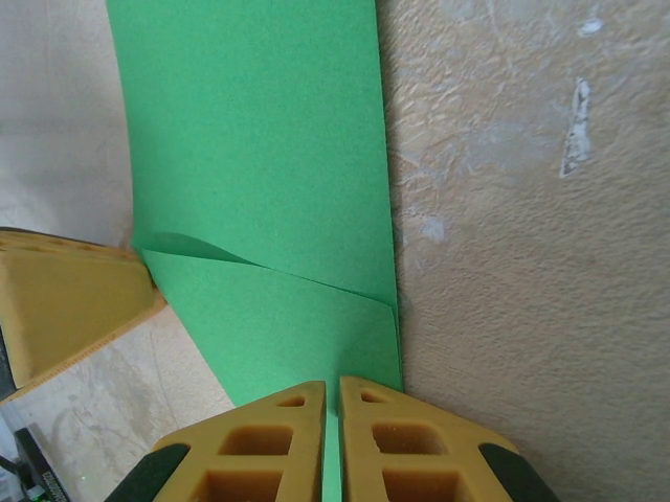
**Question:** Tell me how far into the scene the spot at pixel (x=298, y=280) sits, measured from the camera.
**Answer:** about 9.4 cm

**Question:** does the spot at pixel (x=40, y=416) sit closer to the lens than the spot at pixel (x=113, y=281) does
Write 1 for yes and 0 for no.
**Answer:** 0

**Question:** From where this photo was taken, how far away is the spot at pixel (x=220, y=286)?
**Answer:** about 11.5 cm

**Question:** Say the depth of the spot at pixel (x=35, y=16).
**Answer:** about 16.2 cm

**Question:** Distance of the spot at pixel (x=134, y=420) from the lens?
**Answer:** about 19.5 cm

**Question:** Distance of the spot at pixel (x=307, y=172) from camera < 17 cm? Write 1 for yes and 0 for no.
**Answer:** 1

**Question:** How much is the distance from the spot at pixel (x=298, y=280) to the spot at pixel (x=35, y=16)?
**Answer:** about 16.3 cm

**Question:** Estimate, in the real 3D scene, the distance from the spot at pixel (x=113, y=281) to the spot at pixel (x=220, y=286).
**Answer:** about 3.4 cm

